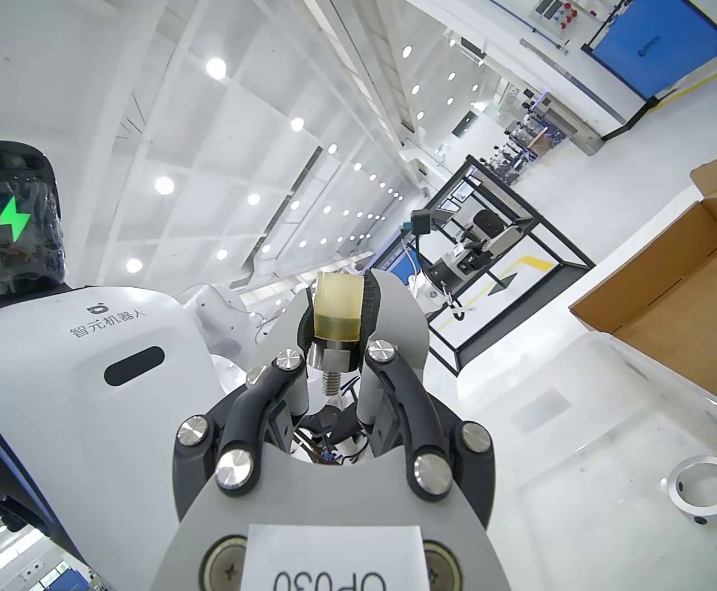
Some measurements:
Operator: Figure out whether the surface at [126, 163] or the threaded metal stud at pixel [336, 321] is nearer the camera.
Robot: threaded metal stud at pixel [336, 321]
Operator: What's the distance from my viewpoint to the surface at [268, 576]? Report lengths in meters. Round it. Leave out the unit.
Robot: 0.04
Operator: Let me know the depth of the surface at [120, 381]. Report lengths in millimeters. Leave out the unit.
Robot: 282
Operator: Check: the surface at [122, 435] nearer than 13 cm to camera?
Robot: No
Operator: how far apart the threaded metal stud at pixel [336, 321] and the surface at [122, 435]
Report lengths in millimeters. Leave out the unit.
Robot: 298
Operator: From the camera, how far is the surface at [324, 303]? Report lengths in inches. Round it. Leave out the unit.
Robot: 5
